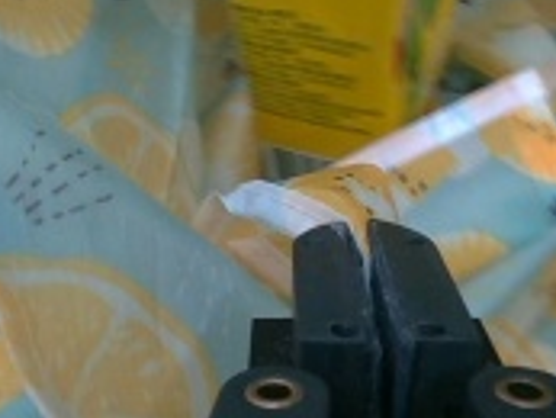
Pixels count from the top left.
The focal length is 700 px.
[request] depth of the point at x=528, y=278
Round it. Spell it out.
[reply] Seven inches.
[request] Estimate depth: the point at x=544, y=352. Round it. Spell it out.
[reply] Seven inches.
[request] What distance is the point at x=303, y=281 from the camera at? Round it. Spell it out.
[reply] Four inches.
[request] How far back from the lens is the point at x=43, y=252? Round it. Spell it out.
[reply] Five inches.
